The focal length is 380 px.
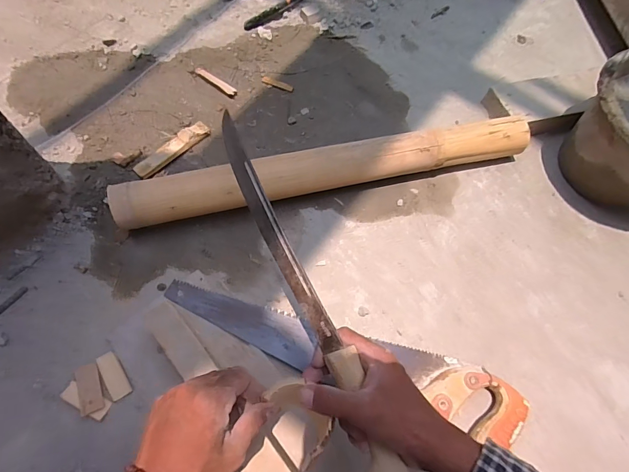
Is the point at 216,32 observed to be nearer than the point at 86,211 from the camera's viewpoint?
No

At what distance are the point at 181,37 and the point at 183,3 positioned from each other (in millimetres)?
125

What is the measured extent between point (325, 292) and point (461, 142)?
0.33 metres

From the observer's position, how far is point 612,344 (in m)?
0.58

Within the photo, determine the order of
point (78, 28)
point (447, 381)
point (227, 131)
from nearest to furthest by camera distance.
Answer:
1. point (227, 131)
2. point (447, 381)
3. point (78, 28)

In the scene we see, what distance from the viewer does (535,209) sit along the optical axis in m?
0.66

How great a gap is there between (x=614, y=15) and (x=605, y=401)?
0.78 meters

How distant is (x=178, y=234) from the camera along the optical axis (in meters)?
0.58

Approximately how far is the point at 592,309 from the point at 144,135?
773 mm

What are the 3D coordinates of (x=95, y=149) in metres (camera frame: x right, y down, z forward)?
(-0.372, -0.147, 0.623)

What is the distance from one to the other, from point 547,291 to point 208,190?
1.769 feet

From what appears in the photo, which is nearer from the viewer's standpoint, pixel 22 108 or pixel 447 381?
pixel 447 381

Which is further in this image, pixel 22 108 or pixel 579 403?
pixel 22 108

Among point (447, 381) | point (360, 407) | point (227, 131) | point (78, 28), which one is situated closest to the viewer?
point (360, 407)

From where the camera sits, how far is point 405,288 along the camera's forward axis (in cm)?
58.2

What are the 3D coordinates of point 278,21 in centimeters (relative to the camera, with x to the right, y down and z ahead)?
(-7.7, -45.3, 79.4)

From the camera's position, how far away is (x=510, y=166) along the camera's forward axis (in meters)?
0.69

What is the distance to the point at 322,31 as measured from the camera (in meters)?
0.80

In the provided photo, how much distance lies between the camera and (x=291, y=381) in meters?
0.35

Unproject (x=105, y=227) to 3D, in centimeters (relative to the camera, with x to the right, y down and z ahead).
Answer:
(-32.3, -1.3, 56.5)

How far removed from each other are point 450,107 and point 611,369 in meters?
0.50

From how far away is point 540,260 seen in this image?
2.032ft

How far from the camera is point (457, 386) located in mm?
506
